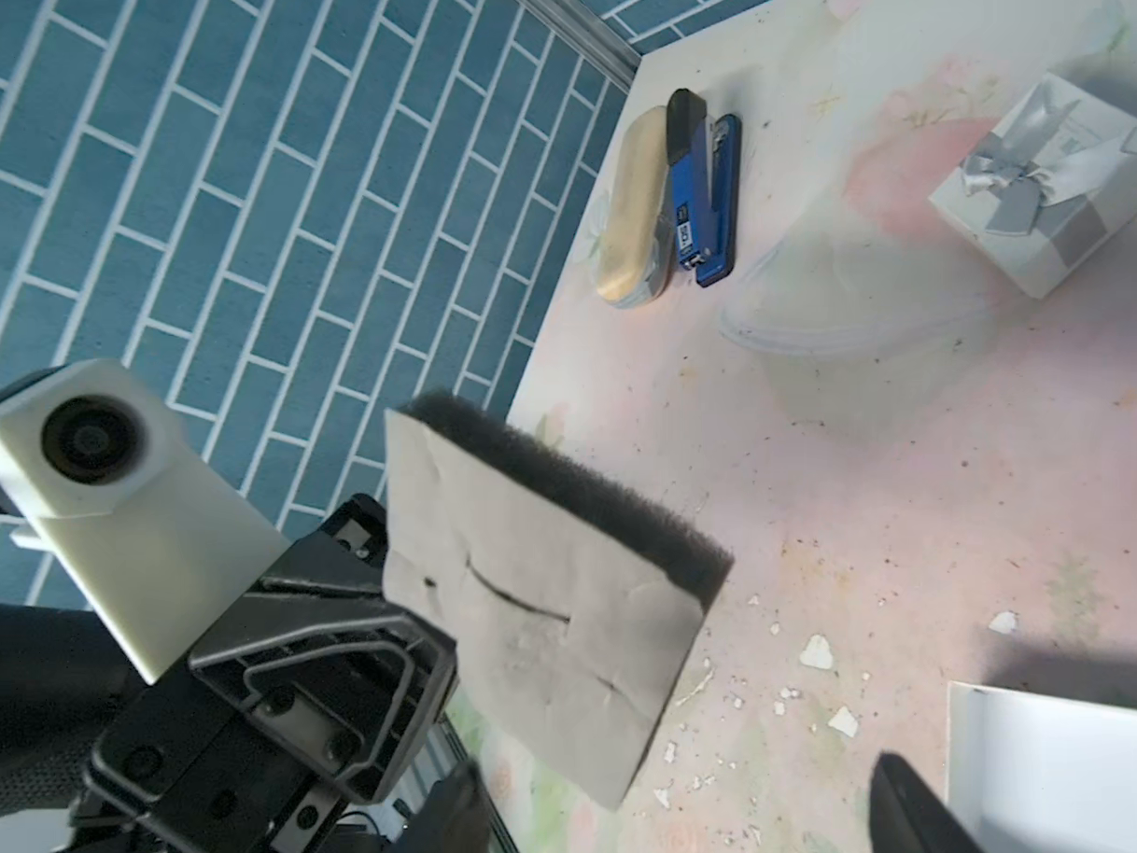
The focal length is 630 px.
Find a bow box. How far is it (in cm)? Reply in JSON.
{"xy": [1060, 175], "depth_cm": 29.3}
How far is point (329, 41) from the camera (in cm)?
61.0
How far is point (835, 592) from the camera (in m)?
0.35
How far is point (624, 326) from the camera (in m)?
0.59
